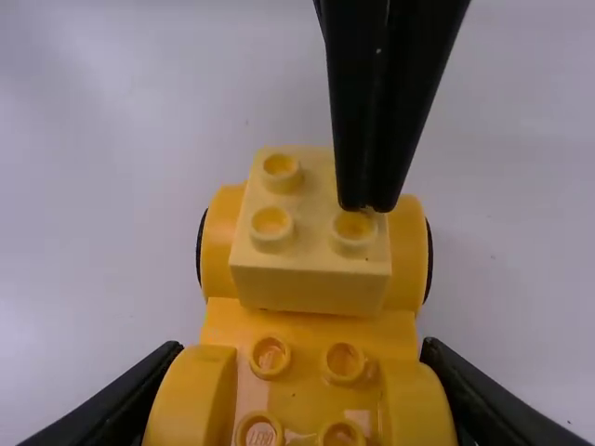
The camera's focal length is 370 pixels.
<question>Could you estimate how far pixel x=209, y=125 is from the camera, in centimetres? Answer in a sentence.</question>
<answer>Seen from the camera, pixel x=209, y=125 lies at a depth of 15.8 centimetres.</answer>
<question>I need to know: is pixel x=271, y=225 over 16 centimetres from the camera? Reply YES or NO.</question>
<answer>NO</answer>
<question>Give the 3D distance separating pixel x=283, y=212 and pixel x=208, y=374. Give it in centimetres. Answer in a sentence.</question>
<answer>The 3D distance between pixel x=283, y=212 and pixel x=208, y=374 comes to 3.5 centimetres.</answer>
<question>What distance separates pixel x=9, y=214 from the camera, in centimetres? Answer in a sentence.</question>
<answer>From the lens, pixel x=9, y=214 is about 13.3 centimetres away.</answer>
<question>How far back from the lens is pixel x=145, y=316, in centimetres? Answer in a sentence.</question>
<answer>The camera is separated from pixel x=145, y=316 by 11.2 centimetres.</answer>
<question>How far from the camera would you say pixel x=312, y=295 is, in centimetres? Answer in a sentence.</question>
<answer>The camera sees pixel x=312, y=295 at a depth of 7.8 centimetres.</answer>
